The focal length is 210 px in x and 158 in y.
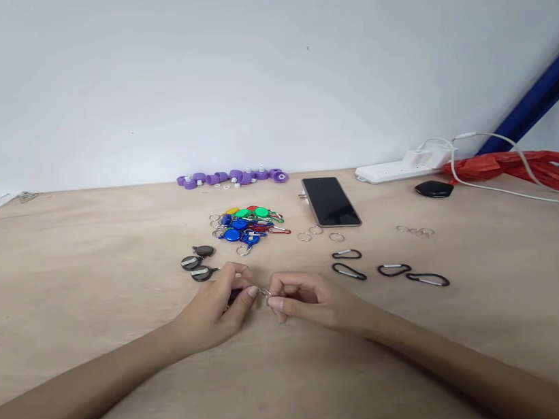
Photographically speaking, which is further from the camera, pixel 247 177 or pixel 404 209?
pixel 247 177

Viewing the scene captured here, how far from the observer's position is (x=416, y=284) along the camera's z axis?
14.45 inches

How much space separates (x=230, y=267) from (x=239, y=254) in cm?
12.7

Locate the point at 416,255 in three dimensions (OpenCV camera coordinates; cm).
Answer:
(20.5, 9.4, 41.9)

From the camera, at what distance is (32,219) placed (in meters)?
0.42

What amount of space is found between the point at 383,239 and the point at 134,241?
473 millimetres

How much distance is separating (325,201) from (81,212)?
24.46 inches

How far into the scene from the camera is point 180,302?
29.3 cm

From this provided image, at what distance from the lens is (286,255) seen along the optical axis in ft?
1.27

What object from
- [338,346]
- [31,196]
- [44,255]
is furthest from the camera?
[31,196]

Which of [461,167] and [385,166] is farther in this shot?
[385,166]

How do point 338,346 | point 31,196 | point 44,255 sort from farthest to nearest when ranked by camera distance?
point 31,196 → point 44,255 → point 338,346

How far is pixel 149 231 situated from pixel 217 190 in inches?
9.27

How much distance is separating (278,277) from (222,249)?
0.495 ft

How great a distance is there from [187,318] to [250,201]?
0.35m

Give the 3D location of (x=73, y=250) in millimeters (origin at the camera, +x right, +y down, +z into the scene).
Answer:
(-423, 119, 348)

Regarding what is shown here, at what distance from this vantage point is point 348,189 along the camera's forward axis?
23.09 inches

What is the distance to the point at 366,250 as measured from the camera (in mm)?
415

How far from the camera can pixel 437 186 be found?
0.57m

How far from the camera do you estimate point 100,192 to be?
0.55m

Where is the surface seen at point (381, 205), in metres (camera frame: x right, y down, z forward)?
(0.202, -0.014, 0.524)

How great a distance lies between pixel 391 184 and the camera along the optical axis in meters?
0.61
